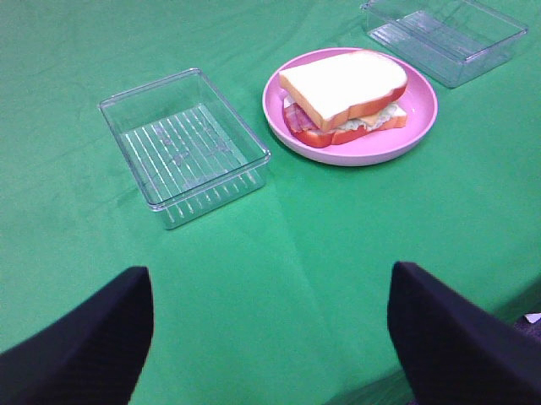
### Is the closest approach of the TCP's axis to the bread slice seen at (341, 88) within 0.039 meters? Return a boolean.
false

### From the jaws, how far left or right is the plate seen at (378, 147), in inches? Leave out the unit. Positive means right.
+5.3

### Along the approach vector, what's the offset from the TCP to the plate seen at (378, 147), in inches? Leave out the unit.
14.7

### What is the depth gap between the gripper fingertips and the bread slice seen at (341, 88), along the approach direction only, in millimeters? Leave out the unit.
394

